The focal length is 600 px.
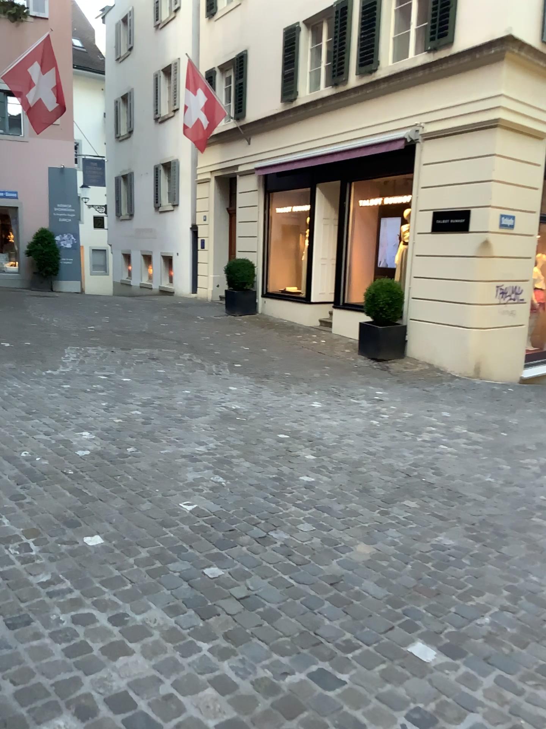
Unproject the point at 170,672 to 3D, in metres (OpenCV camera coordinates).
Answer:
(-0.32, 1.01, 1.94)

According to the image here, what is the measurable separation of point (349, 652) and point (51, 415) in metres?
3.43

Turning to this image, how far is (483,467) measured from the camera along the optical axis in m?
4.76

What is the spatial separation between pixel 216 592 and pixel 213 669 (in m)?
0.49

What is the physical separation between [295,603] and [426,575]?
2.41ft

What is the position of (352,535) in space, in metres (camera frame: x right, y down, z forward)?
(0.43, 0.94, 3.19)

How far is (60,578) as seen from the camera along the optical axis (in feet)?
7.99

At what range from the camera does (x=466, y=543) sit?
3244 millimetres

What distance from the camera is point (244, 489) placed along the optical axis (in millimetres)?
3682

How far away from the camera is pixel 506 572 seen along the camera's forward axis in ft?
9.67

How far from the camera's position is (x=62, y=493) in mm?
3312

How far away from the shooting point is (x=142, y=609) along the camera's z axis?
7.43 ft

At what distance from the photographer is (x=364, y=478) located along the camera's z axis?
4.19 meters

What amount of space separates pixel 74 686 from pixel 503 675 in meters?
1.45

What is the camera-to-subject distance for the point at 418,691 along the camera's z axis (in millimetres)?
1986

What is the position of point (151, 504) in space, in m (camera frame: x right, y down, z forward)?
(-0.66, 0.80, 3.27)
